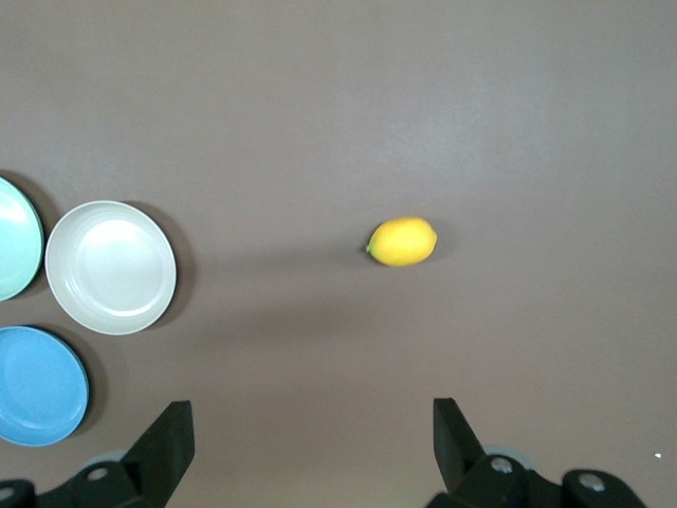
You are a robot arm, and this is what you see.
Query: Say the depth of the yellow lemon near [401, 240]. Measure in centimeters. Number only.
Result: 52.0
Query: Tell me the distance from the viewpoint to the blue plate near [38, 384]. Measure in centimeters. Number only.
Result: 64.5
Query: Where in the image can you see a mint green plate?
Result: [14, 238]
